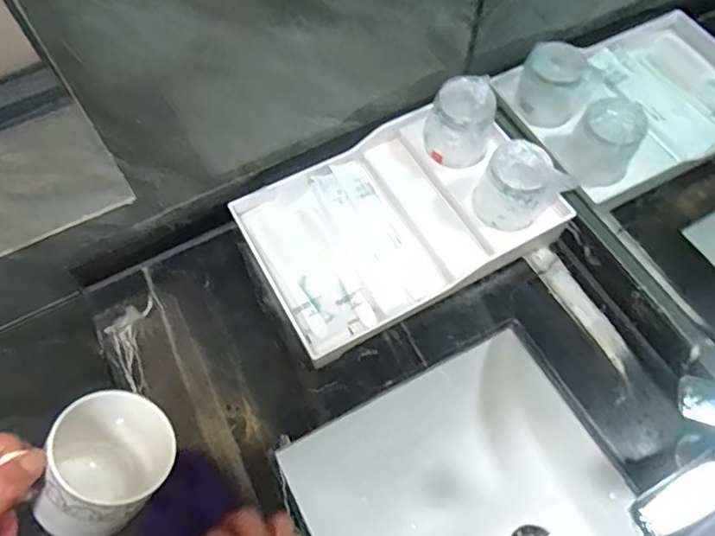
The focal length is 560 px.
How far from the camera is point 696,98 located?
29.20 inches

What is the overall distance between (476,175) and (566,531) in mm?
424

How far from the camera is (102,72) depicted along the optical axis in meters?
0.470

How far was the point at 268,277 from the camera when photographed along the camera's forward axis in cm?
62.7

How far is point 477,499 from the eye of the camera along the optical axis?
658mm

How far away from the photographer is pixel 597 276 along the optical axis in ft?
2.033

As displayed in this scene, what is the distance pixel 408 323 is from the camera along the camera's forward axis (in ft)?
2.002

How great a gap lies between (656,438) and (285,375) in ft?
1.248

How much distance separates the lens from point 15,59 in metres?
0.704

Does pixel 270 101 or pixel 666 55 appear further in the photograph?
pixel 666 55

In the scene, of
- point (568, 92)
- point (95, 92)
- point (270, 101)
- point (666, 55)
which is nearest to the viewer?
point (95, 92)

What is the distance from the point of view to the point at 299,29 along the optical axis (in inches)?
21.05

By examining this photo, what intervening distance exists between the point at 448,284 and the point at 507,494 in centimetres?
27.3

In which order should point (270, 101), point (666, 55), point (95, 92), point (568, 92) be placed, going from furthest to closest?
point (666, 55), point (568, 92), point (270, 101), point (95, 92)

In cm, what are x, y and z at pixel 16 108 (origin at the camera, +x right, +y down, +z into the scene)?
(-38.6, -18.1, 63.1)

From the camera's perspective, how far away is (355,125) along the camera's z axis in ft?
2.268

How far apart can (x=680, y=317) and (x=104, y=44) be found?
590 mm

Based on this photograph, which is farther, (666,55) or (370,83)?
(666,55)

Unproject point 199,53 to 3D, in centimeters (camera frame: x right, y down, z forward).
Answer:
(-14.2, -19.3, 50.1)

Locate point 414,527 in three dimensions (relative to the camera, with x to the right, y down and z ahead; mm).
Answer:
(66, 300, 643)

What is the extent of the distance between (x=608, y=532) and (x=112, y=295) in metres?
0.648

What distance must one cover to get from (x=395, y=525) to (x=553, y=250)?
1.211 ft
